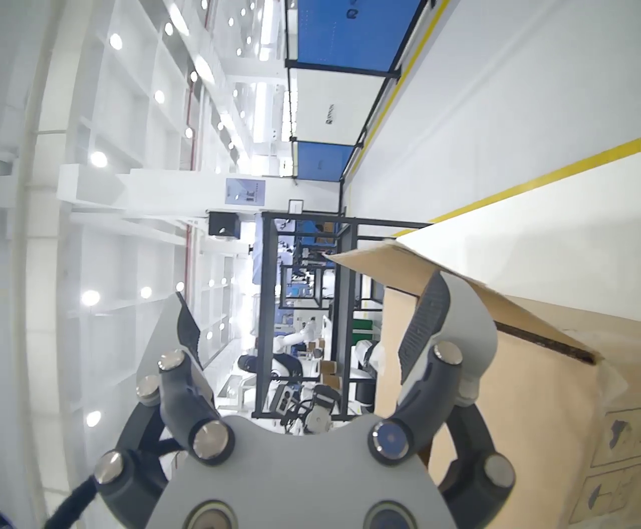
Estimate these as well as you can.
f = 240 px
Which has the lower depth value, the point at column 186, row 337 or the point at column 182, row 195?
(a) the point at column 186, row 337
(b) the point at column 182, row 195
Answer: a
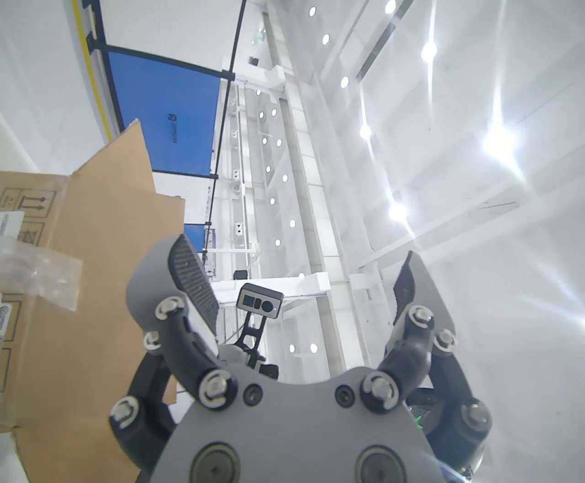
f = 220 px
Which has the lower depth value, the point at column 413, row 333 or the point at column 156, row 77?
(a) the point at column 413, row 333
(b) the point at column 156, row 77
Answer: a
